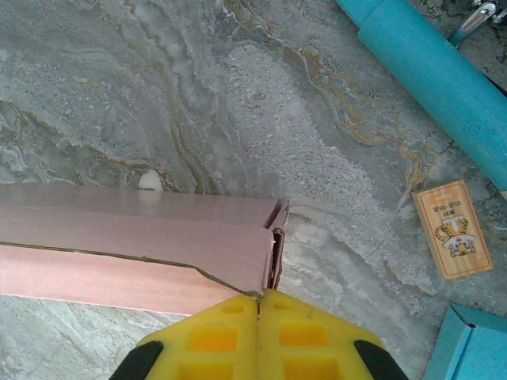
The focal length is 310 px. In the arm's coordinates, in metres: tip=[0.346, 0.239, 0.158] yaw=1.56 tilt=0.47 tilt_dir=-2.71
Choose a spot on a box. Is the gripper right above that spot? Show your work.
Box: at (143, 249)
Going straight down, the gripper lands at: (296, 234)
Error right in the image ≈ -0.045 m
Error up in the image ≈ 0.014 m (measured in the arm's xy plane; from this camera angle, the point appears below the landing spot)
Image right, in the arm's axes = (cos(yaw), sin(yaw)) = (cos(1.56), sin(1.56)) = (0.011, 1.000)
Image up, in the arm's axes = (-sin(yaw), cos(yaw)) = (-1.000, 0.011)
Move = error right · image right + error up · image up = -0.045 · (0.011, 1.000) + 0.014 · (-1.000, 0.011) = (-0.014, -0.045) m
New position = tip + move = (0.346, 0.239) + (-0.014, -0.045) = (0.332, 0.194) m
Distance to move = √((-0.014)² + (-0.045)²) = 0.047 m
Lined up (within 0.02 m)? 0.047 ≥ 0.02, so no
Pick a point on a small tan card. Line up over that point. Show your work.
Small tan card: at (458, 248)
Going straight down, the gripper lands at: (296, 234)
Error right in the image ≈ 0.104 m
Error up in the image ≈ -0.006 m
Image right, in the arm's axes = (cos(yaw), sin(yaw)) = (cos(1.56), sin(1.56)) = (0.011, 1.000)
Image up, in the arm's axes = (-sin(yaw), cos(yaw)) = (-1.000, 0.011)
Move = error right · image right + error up · image up = 0.104 · (0.011, 1.000) + (-0.006) · (-1.000, 0.011) = (0.007, 0.104) m
New position = tip + move = (0.346, 0.239) + (0.007, 0.104) = (0.353, 0.343) m
Distance to move = √(0.007² + 0.104²) = 0.104 m
Already lined up (within 0.02 m)? 0.104 ≥ 0.02, so no
